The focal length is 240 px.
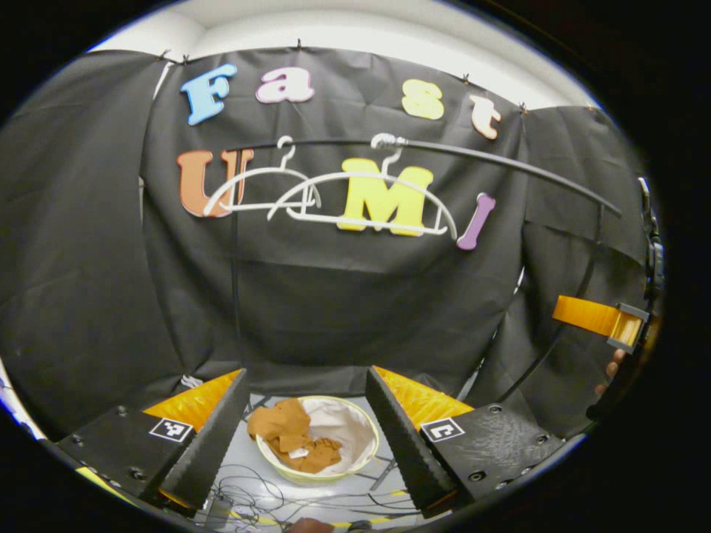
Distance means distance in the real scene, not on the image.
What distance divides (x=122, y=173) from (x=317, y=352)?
120.6cm

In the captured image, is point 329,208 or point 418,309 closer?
point 329,208

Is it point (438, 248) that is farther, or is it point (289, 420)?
point (438, 248)

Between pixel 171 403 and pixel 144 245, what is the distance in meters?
0.92

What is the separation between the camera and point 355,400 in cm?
109.7

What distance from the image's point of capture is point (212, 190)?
69.5 cm

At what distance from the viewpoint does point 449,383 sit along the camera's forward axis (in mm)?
1140

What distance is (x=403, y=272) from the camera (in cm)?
90.9

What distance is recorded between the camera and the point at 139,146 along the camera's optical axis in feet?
1.61

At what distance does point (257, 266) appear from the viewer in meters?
0.82

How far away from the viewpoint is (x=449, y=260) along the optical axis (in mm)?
946

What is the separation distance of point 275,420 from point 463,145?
127.7cm

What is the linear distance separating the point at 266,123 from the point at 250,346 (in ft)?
3.55

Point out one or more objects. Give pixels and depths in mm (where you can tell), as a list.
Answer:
- brown clothes (289,437): 552 mm
- laundry hamper (349,468)
- grey floor (242,459)
- black rail (507,161)

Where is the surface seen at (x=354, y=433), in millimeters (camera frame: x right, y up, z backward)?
(32, -655, -633)

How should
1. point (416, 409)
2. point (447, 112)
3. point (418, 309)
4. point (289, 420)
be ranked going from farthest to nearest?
1. point (418, 309)
2. point (447, 112)
3. point (289, 420)
4. point (416, 409)

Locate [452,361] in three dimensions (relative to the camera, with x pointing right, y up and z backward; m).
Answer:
(0.536, -0.551, -1.083)

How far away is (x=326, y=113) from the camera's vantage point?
26.62 inches
